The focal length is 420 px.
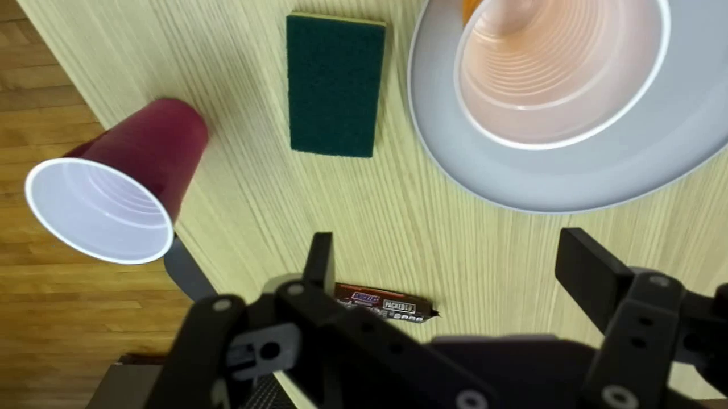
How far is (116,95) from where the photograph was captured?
353mm

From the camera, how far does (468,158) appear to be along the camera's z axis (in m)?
0.359

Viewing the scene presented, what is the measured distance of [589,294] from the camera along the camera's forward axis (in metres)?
0.137

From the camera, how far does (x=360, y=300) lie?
0.477m

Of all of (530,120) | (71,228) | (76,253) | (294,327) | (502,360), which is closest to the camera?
(502,360)

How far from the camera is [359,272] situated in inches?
18.48

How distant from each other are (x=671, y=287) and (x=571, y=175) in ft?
0.903

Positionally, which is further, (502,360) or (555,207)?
(555,207)

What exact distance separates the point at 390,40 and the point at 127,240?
0.797ft

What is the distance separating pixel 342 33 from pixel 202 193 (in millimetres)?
218

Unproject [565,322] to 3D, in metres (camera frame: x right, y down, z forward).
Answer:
(0.235, 0.139, 0.493)

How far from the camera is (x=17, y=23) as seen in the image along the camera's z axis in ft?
3.389

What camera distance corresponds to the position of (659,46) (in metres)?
0.289

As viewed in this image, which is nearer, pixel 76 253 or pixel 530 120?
pixel 530 120

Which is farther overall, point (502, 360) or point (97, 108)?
point (97, 108)

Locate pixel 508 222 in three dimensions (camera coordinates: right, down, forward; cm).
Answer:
(13.7, 1.7, 40.6)

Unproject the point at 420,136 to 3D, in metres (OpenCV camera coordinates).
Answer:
(0.043, -0.056, 0.337)

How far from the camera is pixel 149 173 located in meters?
0.270

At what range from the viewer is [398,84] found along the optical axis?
0.328m

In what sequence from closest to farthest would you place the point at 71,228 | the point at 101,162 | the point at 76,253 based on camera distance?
the point at 101,162 < the point at 71,228 < the point at 76,253

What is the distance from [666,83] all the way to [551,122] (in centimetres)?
8.1

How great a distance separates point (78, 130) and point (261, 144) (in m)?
1.141

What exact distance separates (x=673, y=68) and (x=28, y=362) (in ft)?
9.324
